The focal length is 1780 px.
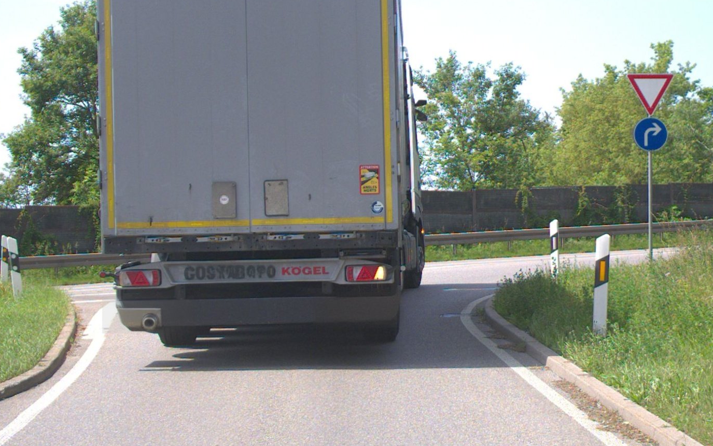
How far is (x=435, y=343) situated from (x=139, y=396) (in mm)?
4106

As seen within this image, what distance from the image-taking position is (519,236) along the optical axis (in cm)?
5205

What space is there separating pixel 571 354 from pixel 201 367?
321cm

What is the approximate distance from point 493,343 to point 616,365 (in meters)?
4.11

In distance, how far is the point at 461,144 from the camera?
54315 mm

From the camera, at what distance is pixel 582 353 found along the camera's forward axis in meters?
14.6

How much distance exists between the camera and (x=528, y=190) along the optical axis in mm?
54092

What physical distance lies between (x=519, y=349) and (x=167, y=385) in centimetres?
402

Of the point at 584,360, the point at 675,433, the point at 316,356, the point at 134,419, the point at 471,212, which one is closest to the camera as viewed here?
the point at 675,433

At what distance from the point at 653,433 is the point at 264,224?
500 cm

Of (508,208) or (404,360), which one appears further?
(508,208)

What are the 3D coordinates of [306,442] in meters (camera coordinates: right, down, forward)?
(-0.30, 1.31, 10.65)

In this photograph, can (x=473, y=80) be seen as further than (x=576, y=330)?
Yes

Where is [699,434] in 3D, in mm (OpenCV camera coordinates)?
(1938, 1185, 9983)

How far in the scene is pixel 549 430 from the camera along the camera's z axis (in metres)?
11.1

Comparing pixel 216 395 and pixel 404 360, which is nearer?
pixel 216 395

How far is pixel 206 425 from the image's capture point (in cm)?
1147

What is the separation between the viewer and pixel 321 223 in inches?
582

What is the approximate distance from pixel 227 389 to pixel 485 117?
1842 inches

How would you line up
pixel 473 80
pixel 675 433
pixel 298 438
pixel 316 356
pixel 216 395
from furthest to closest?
pixel 473 80, pixel 316 356, pixel 216 395, pixel 298 438, pixel 675 433

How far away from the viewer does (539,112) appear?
194 feet

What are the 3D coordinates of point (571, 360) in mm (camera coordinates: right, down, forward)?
(1806, 1147, 14871)

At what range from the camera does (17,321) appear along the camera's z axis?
61.5 feet
